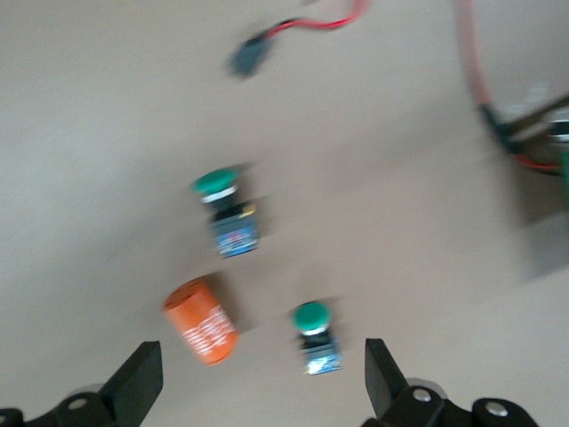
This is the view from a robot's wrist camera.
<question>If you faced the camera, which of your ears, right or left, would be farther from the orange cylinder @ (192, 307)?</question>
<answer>left</answer>
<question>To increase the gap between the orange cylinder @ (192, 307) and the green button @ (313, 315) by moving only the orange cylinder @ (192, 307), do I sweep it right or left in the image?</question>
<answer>left</answer>
